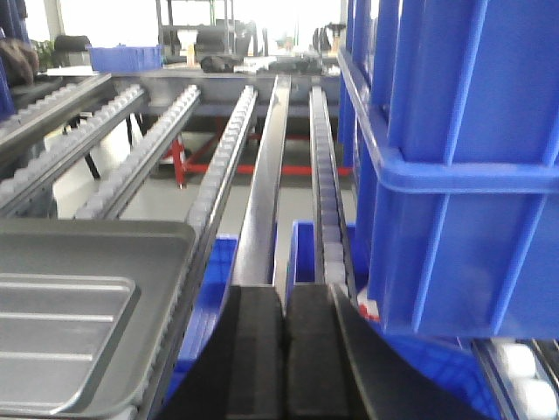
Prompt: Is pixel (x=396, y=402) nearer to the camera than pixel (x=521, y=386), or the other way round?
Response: pixel (x=396, y=402)

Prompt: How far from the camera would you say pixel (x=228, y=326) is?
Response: ~95 mm

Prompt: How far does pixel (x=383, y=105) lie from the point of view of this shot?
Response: ~424 mm

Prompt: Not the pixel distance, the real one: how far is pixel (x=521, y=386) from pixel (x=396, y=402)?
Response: ~380 mm

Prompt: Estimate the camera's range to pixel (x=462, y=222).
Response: ~319 mm

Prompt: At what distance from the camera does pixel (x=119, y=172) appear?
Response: ~706 mm

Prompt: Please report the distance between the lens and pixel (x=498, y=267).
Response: ~340 mm

